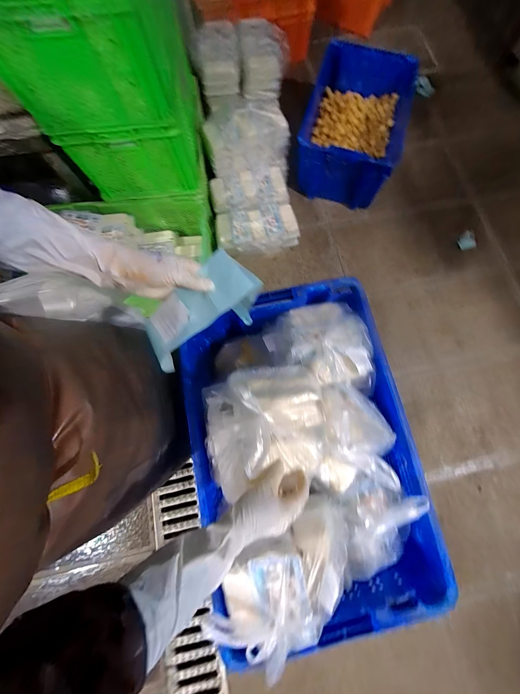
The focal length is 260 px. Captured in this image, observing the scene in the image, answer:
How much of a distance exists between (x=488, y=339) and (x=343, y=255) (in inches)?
30.09

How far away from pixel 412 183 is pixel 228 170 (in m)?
0.946

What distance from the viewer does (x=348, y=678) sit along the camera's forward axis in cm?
104.0

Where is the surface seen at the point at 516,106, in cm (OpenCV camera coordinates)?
(149.5, -140.8, 128.1)

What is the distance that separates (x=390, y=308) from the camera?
1149mm

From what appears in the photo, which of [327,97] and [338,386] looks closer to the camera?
[338,386]

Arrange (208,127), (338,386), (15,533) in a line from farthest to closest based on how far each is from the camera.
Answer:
(208,127) > (338,386) > (15,533)

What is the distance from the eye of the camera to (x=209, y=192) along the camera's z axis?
3.602ft

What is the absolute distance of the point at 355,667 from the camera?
3.471 ft

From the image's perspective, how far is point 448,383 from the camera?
1.124 meters

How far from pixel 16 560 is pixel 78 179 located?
121.0cm

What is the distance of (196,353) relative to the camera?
63.3cm

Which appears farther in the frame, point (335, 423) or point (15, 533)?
point (335, 423)

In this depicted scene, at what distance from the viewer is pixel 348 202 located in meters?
1.224

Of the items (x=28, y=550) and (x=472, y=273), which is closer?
(x=28, y=550)

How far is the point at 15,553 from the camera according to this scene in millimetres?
171

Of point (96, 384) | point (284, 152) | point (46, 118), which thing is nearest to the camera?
point (96, 384)

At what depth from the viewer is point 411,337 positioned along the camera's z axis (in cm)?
114.6

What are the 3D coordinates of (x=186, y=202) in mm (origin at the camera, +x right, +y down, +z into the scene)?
(-292, -596, 1007)

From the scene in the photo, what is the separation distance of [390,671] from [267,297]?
140.9 centimetres

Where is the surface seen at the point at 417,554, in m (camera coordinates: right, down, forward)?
(0.324, 0.412, 0.546)

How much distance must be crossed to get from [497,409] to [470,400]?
0.377 feet

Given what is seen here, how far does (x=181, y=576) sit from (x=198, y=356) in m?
0.419
